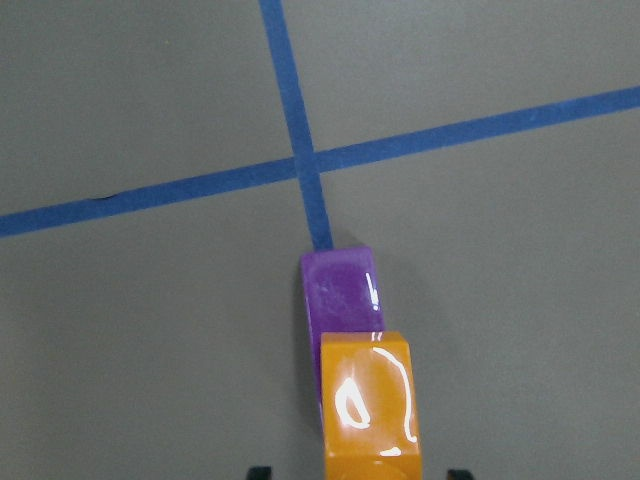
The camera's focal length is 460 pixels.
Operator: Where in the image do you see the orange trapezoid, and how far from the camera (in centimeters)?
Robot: column 366, row 406, 16.0 cm
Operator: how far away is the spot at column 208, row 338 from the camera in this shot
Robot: 22.0 cm.
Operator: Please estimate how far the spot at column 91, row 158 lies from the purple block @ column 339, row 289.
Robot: 13.1 cm.
